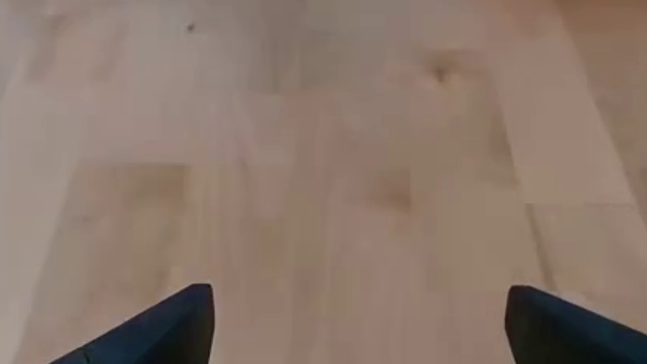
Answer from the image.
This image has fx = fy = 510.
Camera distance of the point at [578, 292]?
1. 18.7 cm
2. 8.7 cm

1.

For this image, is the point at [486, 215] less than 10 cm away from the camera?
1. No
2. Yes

1.

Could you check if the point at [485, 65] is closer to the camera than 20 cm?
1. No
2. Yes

1.

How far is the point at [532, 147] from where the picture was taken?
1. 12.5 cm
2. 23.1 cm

2.

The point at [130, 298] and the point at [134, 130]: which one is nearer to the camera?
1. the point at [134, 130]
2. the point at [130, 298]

2.

